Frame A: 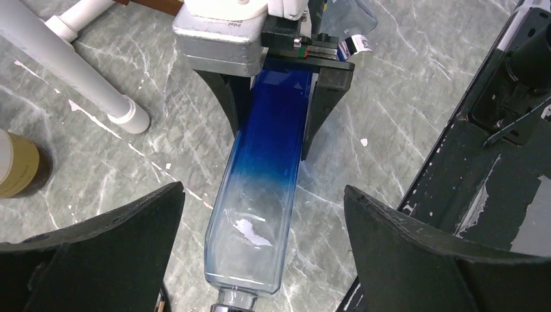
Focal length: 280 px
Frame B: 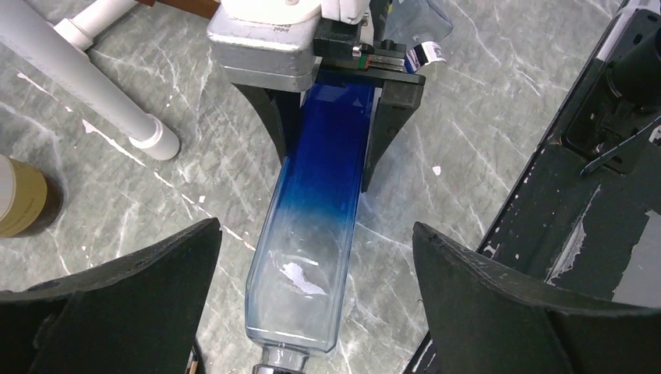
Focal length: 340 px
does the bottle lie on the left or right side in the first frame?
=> left
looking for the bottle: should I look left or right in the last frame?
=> left
